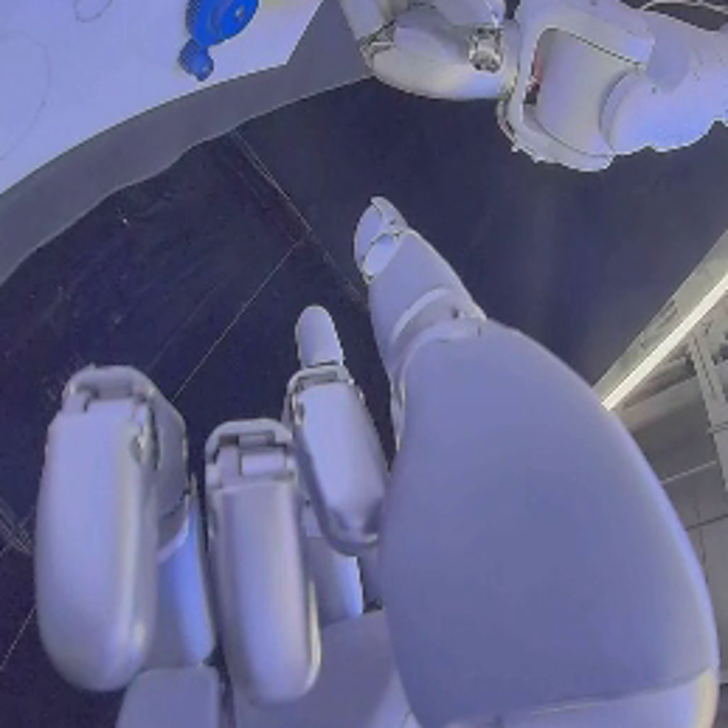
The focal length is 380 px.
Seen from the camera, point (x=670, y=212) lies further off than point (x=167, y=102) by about 0.68 meters.
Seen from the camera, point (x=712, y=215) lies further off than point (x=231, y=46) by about 0.64 meters.
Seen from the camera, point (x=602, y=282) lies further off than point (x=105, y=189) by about 0.81 meters.
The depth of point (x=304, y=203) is 1.06 meters.
